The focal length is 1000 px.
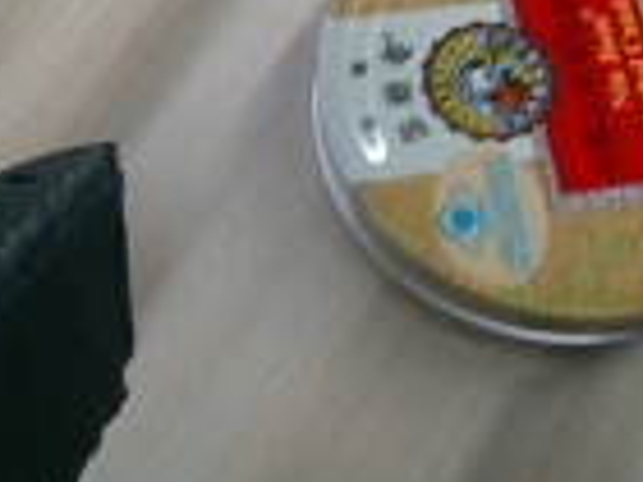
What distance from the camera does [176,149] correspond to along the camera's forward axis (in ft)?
0.525

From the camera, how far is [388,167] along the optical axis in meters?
0.130

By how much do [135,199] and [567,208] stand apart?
0.068 metres

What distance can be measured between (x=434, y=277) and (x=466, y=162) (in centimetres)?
1.6

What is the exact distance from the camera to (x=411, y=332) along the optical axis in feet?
0.491

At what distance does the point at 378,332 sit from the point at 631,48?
0.055 metres

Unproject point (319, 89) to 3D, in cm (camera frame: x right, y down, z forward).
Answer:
(0.0, -2.1, 13.5)

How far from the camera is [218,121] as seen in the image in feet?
0.529

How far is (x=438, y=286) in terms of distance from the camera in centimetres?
13.0

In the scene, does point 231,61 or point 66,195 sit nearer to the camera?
point 66,195

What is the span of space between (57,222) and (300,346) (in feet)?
0.232

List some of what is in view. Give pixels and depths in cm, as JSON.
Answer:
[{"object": "small round gold tin", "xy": [567, 94], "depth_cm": 13.2}]

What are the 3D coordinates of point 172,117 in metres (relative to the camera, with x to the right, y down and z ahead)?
(-0.023, -0.020, 0.162)

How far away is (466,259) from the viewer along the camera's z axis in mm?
126

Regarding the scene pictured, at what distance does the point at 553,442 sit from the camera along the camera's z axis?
14.4 centimetres

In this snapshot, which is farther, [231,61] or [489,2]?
[231,61]

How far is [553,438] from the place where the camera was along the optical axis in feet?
0.472

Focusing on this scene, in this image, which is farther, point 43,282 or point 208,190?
point 208,190
